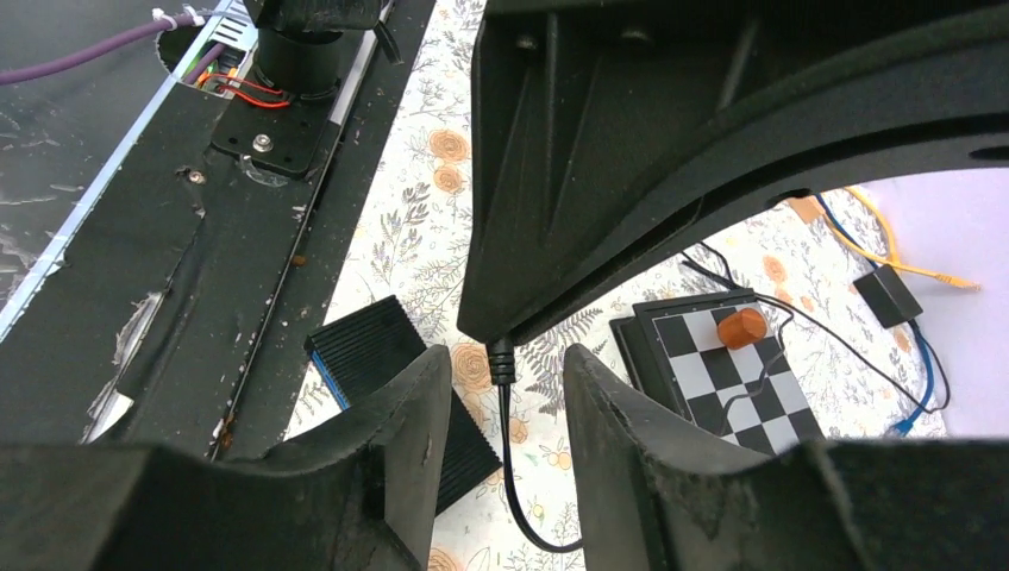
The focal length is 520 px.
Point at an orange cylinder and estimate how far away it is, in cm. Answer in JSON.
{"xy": [743, 327], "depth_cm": 43.9}
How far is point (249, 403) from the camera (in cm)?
32.1
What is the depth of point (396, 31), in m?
0.527
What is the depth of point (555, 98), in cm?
10.7
